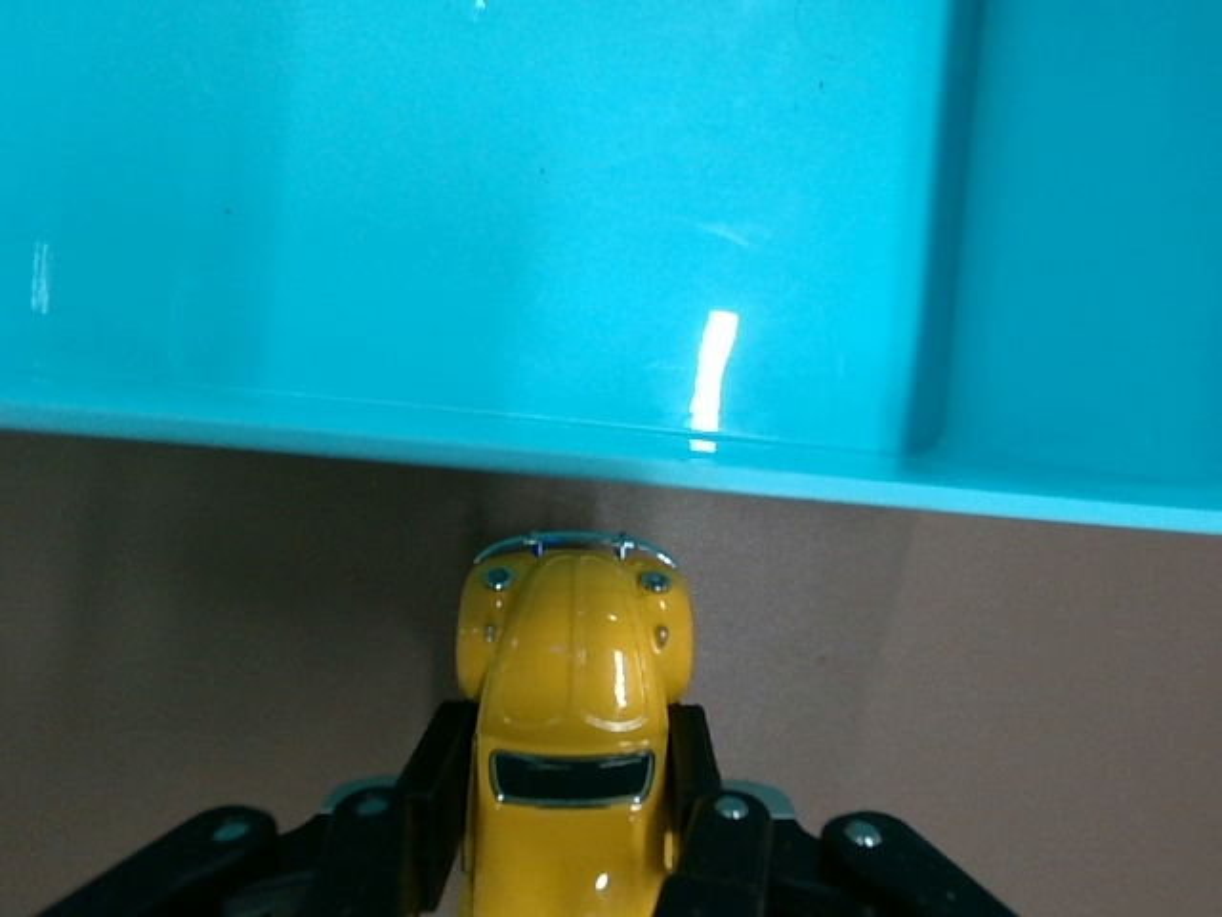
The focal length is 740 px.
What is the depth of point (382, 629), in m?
0.205
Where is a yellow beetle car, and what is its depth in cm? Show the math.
Pixel: (575, 619)
Edges: (478, 725), (667, 725)
Span in the image = 667 - 478 = 189 px
Physical span: about 3.4 cm
Distance = focal length * physical span / span in the image = 740 * 3.4 / 189 = 13.3 cm
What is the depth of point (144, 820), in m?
0.201
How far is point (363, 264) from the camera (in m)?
0.197
